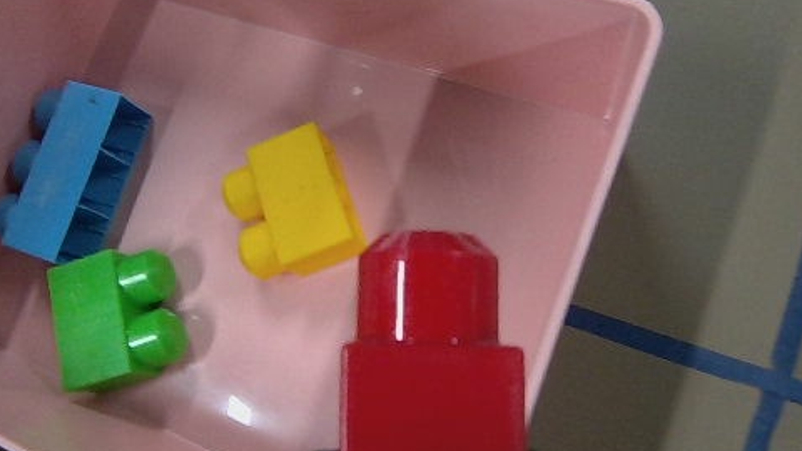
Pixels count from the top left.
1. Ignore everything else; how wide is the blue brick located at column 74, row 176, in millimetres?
63 millimetres
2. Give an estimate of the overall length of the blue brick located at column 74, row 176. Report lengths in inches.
3.7 inches
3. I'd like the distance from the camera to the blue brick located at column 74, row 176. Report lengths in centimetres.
40.6 centimetres
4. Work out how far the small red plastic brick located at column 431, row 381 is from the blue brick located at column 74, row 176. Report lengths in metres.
0.323 metres
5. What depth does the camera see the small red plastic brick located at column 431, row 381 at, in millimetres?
132 millimetres
